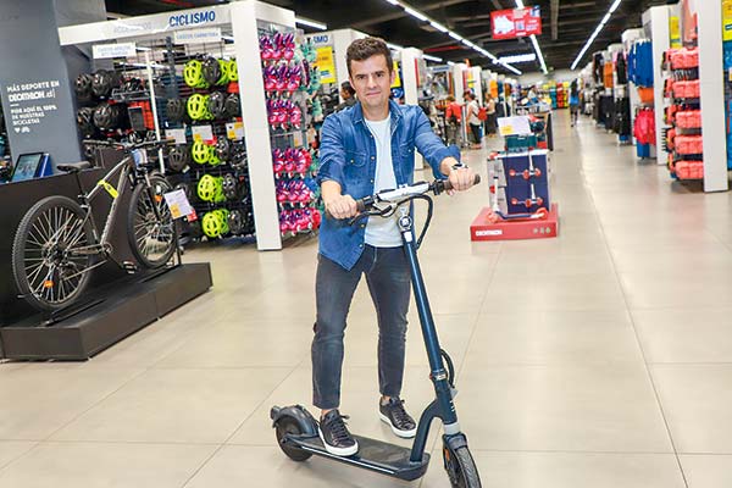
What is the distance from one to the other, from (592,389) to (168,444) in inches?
76.6

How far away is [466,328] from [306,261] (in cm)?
286

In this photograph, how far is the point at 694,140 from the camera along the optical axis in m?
9.12

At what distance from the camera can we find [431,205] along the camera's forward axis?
2670 millimetres

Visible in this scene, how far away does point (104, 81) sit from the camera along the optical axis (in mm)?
8359

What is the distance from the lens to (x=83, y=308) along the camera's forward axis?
200 inches

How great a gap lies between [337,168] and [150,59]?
684 centimetres

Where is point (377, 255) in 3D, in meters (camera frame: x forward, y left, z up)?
(2.81, -0.04, -0.04)

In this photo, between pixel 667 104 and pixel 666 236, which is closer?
pixel 666 236

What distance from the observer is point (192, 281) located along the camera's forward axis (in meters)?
5.99

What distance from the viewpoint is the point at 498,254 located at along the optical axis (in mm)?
6723

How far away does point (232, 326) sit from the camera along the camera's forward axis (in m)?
5.12

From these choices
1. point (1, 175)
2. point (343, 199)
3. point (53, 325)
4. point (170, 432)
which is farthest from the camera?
point (1, 175)

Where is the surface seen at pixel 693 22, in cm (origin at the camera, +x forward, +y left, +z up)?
(933, -409, 277)

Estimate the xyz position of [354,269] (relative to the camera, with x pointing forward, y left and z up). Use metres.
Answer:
(2.81, 0.04, -0.09)

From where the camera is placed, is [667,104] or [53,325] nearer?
[53,325]

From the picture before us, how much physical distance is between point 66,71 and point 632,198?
6.88 meters

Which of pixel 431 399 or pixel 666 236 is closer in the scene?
pixel 431 399

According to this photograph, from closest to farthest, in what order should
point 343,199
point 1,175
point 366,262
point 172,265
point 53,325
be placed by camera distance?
point 343,199, point 366,262, point 53,325, point 172,265, point 1,175

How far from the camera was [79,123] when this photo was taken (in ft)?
28.3

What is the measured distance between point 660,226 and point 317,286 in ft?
17.6

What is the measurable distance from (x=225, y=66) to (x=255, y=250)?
1992 millimetres

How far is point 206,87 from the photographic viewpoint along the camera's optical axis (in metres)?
8.12
